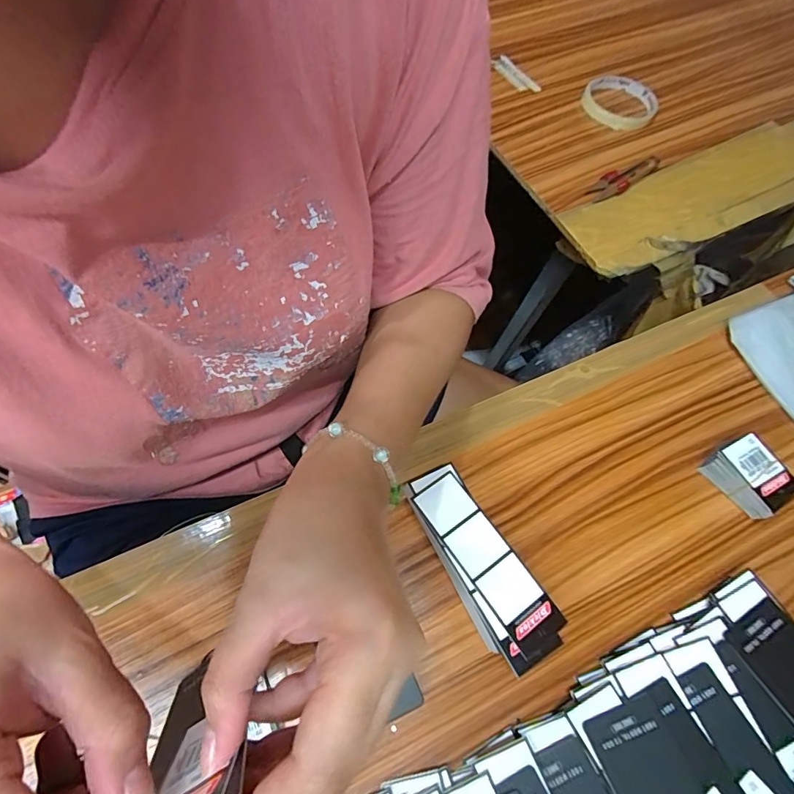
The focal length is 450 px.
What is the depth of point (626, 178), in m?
0.500
